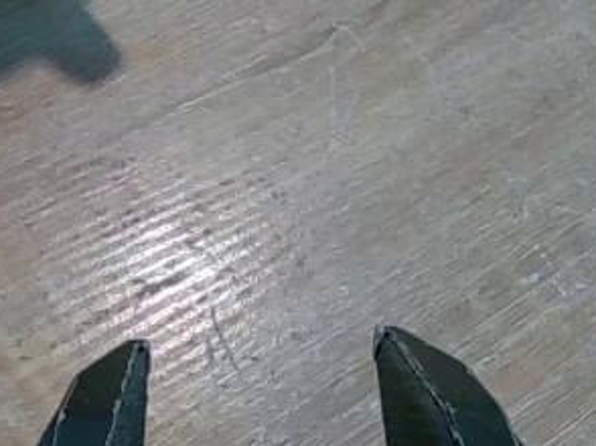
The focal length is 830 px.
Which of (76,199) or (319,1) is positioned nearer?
(76,199)

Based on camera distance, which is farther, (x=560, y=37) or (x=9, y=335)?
(x=560, y=37)

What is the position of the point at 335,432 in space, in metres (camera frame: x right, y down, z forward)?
(0.008, 0.044, 0.173)

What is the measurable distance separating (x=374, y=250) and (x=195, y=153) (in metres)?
0.050

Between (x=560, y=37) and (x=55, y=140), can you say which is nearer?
(x=55, y=140)

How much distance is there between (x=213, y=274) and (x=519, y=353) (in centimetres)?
7.0

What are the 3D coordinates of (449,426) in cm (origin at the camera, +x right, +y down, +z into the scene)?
(1.5, 2.0, 8.4)

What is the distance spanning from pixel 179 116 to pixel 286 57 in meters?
0.035

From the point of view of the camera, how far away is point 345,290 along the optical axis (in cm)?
19.1

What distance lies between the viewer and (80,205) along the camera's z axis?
19.3 centimetres

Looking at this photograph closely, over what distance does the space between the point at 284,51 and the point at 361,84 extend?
0.023 m

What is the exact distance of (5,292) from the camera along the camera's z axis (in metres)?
0.179

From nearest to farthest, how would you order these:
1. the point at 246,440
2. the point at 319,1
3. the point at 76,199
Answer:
the point at 246,440, the point at 76,199, the point at 319,1

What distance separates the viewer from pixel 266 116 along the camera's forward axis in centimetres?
21.4

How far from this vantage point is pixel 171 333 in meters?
0.180

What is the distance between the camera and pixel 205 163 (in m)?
0.204

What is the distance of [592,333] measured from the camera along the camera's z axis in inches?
7.64

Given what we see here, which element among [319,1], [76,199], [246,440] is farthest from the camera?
[319,1]

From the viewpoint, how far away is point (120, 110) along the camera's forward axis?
0.209 metres

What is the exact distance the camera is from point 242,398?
17.4cm

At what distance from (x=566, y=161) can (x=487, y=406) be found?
0.143 metres

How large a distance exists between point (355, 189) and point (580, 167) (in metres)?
0.058

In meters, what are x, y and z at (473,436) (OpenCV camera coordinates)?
(0.017, 0.021, 0.083)
